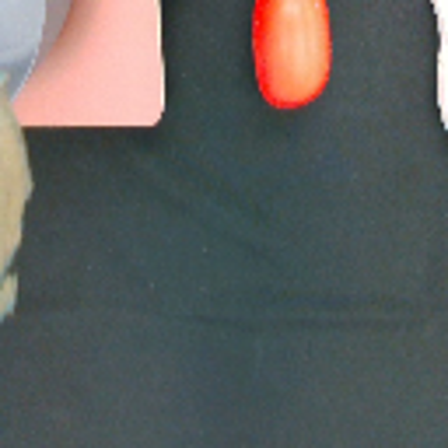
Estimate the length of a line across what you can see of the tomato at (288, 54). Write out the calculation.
Real size ~ 5.0 cm
Endpoints: (253, 54), (330, 54)
Apparent size = 330 - 253 = 77 px
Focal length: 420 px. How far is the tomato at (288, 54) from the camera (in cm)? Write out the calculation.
Depth = focal length * real size / apparent size = 420 * 5.0 / 77 = 27.3 cm
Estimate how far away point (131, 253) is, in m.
0.356
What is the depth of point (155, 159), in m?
0.331
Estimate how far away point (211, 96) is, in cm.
31.9
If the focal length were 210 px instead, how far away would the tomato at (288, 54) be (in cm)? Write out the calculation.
Depth = focal length * real size / apparent size = 210 * 5.0 / 77 = 13.6 cm
